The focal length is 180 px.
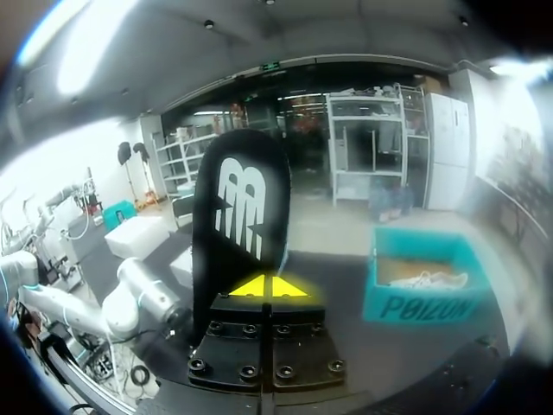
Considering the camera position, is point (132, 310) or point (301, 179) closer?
point (132, 310)

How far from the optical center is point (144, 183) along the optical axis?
3.841 m

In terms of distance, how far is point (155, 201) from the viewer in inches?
164.89

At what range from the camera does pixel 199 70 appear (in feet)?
8.883

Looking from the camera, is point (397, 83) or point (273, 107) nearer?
point (397, 83)

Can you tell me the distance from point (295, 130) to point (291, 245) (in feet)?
7.200

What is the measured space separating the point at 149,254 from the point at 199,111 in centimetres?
402.4

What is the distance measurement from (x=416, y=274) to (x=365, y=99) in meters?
2.562

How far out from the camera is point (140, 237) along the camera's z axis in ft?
2.657

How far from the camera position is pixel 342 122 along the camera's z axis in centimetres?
238.6

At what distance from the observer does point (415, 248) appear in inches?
20.04

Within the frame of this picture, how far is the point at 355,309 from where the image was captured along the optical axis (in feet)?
1.468

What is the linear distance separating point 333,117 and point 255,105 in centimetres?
164.0

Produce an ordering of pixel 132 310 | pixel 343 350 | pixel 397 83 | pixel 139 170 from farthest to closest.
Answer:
pixel 139 170, pixel 397 83, pixel 343 350, pixel 132 310

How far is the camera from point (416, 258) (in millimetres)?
520

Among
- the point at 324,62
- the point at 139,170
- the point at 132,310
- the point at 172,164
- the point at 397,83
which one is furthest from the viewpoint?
the point at 172,164

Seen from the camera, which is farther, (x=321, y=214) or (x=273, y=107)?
(x=273, y=107)

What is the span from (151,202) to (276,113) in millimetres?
3809

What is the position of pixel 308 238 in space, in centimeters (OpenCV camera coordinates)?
(45.4, 36.2, 217.8)

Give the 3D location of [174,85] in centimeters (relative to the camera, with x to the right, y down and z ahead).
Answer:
(-219.7, -280.3, 302.0)

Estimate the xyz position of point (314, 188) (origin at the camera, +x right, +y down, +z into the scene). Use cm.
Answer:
(88.3, -39.9, 364.4)

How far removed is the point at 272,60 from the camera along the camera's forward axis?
8.088ft

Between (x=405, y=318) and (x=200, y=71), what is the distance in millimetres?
4293
